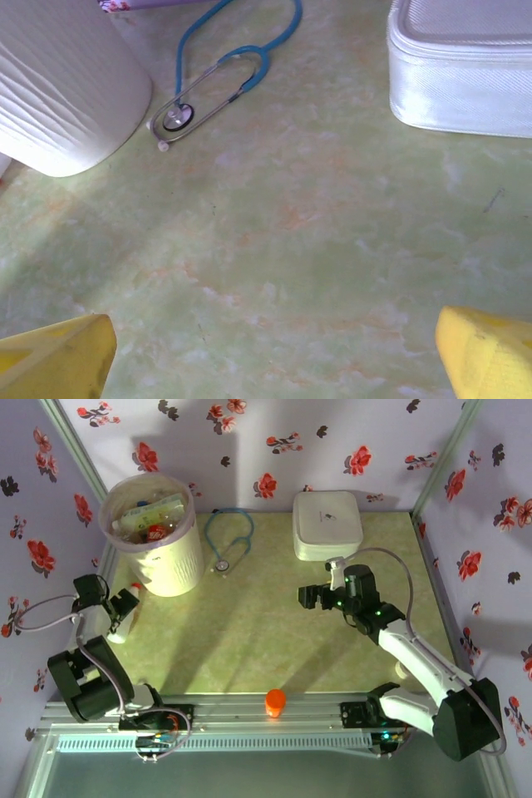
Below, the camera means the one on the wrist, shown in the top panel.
The TCP reaches the bin at (58,91) after a tool-frame translation of 23.3 centimetres left, 3.3 centimetres up and 30.2 centimetres forward.
